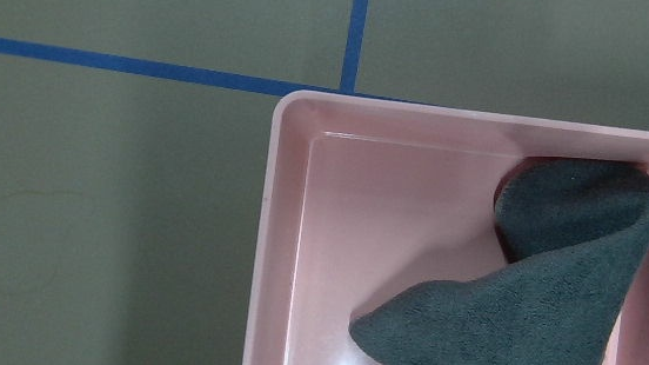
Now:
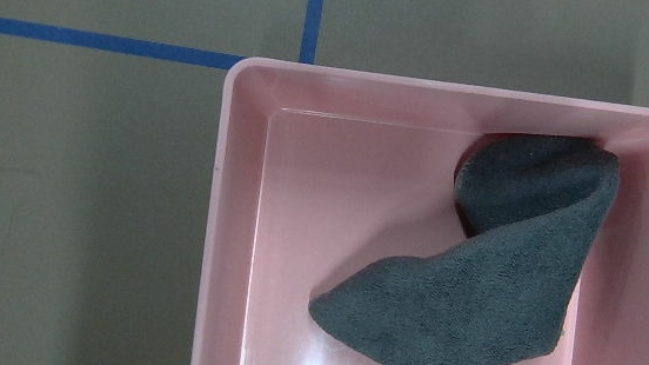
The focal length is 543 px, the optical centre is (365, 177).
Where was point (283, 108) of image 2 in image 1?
[325, 132]
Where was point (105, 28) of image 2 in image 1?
[154, 55]
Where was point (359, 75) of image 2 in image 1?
[403, 107]
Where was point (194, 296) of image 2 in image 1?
[238, 315]
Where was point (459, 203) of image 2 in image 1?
[499, 226]
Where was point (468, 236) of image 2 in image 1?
[509, 261]
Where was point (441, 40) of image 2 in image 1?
[481, 63]
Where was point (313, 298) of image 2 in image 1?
[353, 319]
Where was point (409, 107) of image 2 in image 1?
[450, 133]
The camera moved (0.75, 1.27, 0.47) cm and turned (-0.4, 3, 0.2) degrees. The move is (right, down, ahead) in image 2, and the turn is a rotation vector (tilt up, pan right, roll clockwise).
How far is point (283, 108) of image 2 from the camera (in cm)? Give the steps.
Same point in image 1: (325, 132)
Lens distortion: small
Without the rotation = (325, 132) rotated by (0.4, -3, -0.2) degrees = (296, 128)
Shift in y = 128 - 108 = 20 px
Pixels from centre = 128 - 177 = -49 px
Depth = (focal length * move down - pixels from centre * move ahead) / shift = (543 * 1.27 - (-49) * 0.47) / 20 = (689.61 - (-23.03)) / 20 = 712.64 / 20 = 35.6 cm
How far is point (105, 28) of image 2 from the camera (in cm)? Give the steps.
Same point in image 1: (154, 55)
Lens distortion: small
Without the rotation = (154, 55) rotated by (0.4, -3, -0.2) degrees = (120, 49)
Shift in y = 49 - 28 = 21 px
Pixels from centre = 49 - 177 = -128 px
Depth = (focal length * move down - pixels from centre * move ahead) / shift = (543 * 1.27 - (-128) * 0.47) / 21 = (689.61 - (-60.16)) / 21 = 749.77 / 21 = 35.7 cm
